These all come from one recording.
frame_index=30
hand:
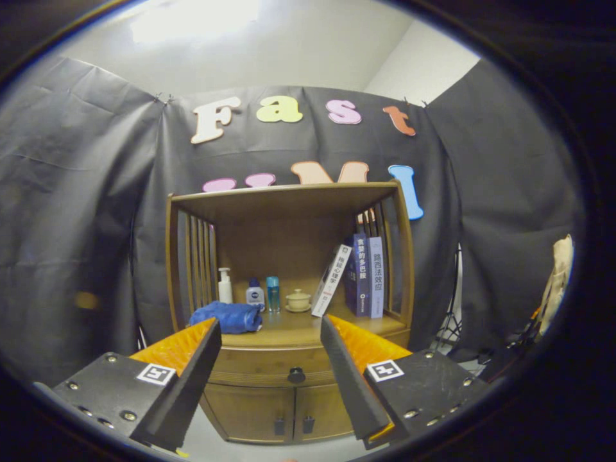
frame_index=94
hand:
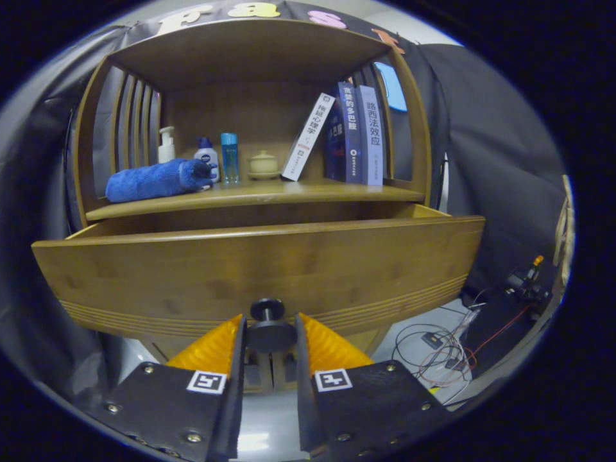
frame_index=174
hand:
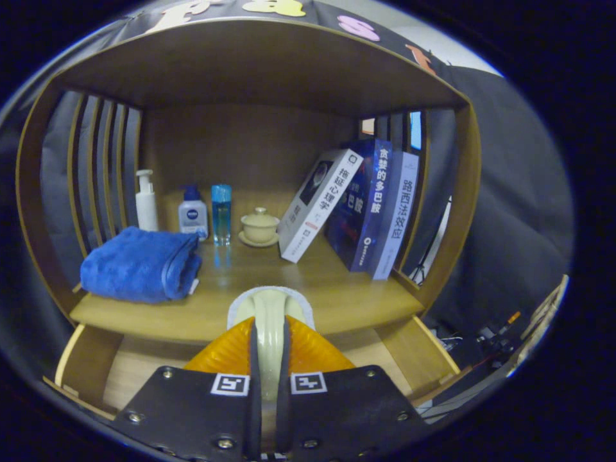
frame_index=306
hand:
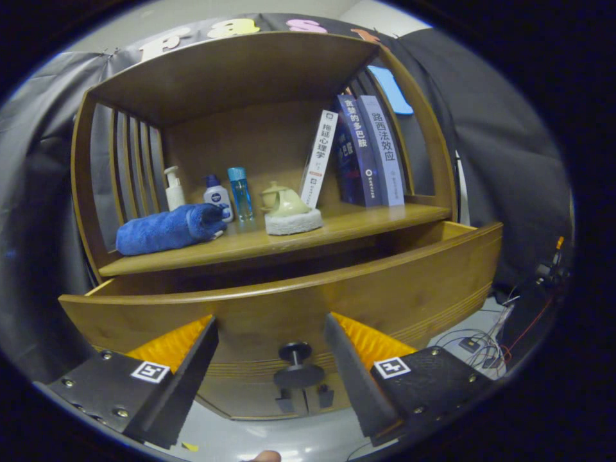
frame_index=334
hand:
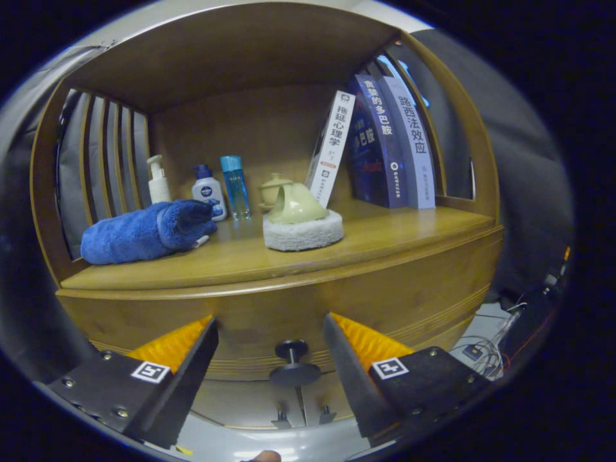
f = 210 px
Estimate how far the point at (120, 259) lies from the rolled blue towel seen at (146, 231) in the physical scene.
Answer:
61 mm
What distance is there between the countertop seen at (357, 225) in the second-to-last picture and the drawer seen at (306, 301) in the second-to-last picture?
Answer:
144 mm
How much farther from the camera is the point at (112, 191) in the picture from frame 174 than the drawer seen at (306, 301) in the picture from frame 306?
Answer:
103 mm
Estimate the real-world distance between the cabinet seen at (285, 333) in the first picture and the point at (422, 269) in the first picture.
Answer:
747 mm
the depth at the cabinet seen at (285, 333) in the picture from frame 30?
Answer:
458 mm
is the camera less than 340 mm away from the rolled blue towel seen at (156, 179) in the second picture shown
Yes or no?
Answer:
yes
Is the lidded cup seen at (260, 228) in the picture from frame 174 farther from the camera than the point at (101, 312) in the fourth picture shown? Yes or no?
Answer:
yes
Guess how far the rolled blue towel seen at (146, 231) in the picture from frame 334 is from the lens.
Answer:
169 mm
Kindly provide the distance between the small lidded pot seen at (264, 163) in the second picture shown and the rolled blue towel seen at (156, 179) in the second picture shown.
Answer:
259 mm
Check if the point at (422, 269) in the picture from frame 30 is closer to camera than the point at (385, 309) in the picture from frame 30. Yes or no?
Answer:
no
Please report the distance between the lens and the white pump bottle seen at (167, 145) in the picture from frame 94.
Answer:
387 mm
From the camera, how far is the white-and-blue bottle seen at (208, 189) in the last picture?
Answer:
378 mm
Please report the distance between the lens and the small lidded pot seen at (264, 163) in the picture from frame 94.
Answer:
452 mm
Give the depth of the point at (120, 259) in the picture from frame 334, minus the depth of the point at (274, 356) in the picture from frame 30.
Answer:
-199 mm
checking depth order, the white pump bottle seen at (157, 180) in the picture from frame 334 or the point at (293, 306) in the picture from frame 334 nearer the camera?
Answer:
the point at (293, 306) in the picture from frame 334
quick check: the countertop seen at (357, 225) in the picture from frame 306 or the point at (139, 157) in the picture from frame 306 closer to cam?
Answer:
the countertop seen at (357, 225) in the picture from frame 306
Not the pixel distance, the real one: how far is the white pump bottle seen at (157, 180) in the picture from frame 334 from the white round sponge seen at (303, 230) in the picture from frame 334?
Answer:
353 mm
